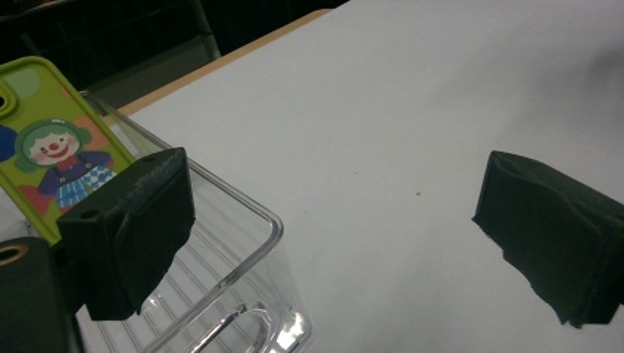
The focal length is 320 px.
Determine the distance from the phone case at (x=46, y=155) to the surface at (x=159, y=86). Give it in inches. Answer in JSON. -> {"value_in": 66.2}
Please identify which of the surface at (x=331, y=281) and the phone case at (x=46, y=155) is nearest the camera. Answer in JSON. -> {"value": "surface at (x=331, y=281)"}
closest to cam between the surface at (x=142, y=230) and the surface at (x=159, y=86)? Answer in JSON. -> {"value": "surface at (x=142, y=230)"}
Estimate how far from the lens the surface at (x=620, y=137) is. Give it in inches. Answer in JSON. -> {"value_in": 8.6}
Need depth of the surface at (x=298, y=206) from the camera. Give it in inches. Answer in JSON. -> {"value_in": 8.7}
